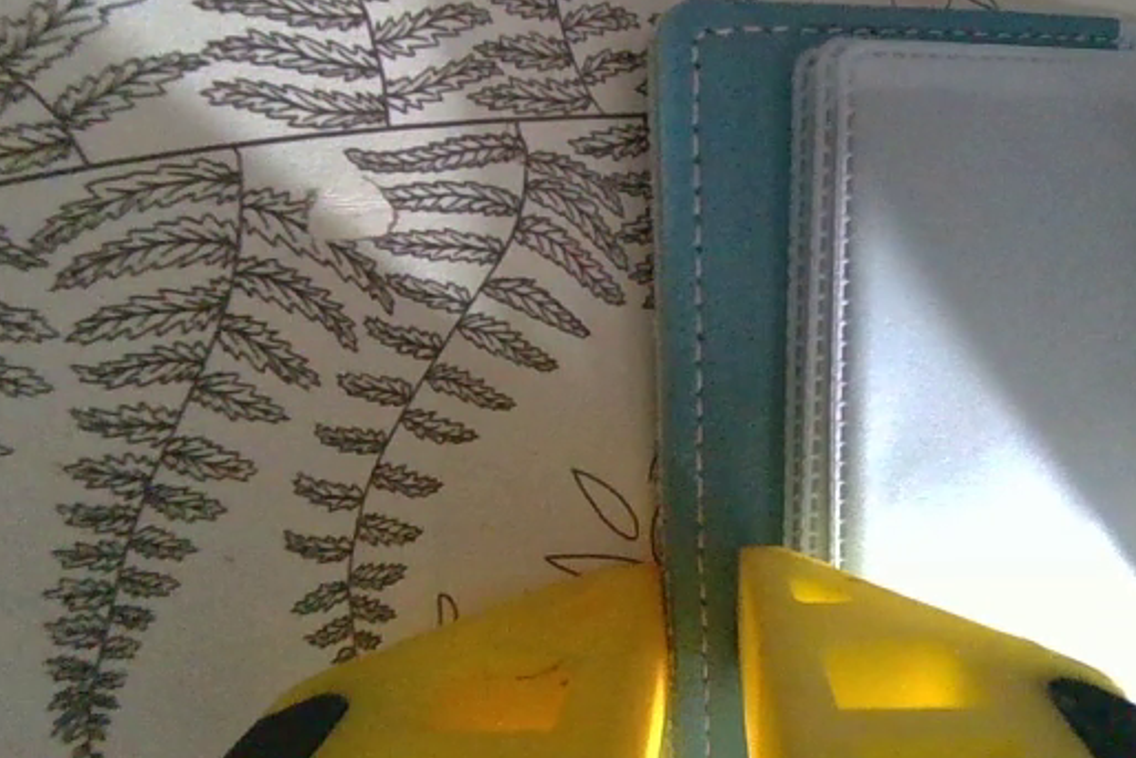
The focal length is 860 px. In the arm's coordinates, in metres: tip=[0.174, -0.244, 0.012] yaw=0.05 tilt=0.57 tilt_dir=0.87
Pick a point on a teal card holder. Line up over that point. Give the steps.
Teal card holder: at (728, 257)
Where the gripper would land: (696, 594)
Gap right in the image ~ 0.002 m
Gap up in the image ~ 0.037 m
Image right, in the arm's axes = (cos(yaw), sin(yaw)) = (cos(0.05), sin(0.05)) = (0.999, 0.050)
Image up, in the arm's axes = (-sin(yaw), cos(yaw)) = (-0.050, 0.999)
Move = gap right * image right + gap up * image up = 0.002 * (0.999, 0.050) + 0.037 * (-0.050, 0.999) = (0.000, 0.037) m
New position = tip + move = (0.174, -0.244) + (0.000, 0.037) = (0.174, -0.207) m
Distance to move = sqrt(0.000**2 + 0.037**2) = 0.037 m
Lined up already (within 0.02 m)? 0.037 >= 0.02, so no
